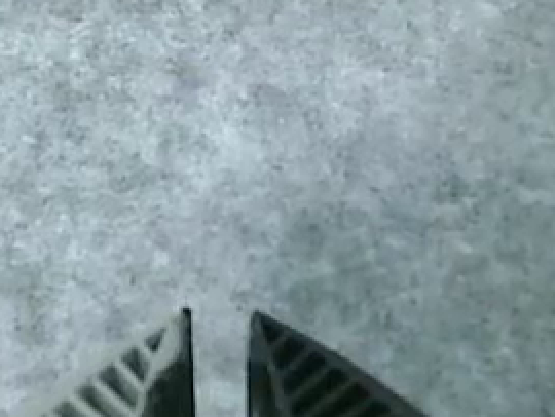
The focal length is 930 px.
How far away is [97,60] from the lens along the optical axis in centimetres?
16.0

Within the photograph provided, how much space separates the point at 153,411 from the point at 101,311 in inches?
2.06

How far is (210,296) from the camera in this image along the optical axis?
0.155m

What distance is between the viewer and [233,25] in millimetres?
158

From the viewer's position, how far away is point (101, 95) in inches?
6.29

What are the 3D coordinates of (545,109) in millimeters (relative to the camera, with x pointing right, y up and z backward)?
(44, 16, -151)

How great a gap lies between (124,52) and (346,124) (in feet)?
0.133

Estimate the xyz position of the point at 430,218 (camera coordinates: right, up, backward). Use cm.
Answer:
(2.5, -0.2, -15.2)

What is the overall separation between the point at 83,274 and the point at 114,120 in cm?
2.7

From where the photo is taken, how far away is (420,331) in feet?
0.495

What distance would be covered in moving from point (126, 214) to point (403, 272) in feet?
0.156

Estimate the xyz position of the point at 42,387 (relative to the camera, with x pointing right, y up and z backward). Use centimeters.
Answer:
(-3.9, -3.0, -15.7)

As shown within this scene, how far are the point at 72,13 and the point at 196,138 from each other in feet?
0.103

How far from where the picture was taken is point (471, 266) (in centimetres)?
15.1

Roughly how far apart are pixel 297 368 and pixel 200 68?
0.208 feet

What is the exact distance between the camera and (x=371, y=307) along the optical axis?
5.98 inches

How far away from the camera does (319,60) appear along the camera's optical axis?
15.6 centimetres

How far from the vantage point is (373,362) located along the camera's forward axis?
151 mm
